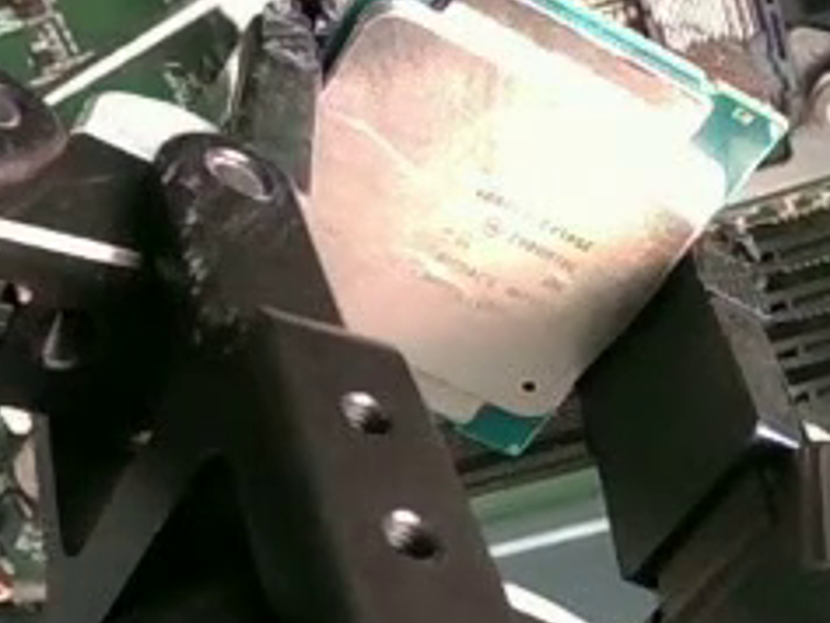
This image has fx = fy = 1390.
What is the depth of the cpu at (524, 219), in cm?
14.9
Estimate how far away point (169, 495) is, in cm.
9.8
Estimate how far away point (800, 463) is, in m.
0.120
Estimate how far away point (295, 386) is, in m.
0.089
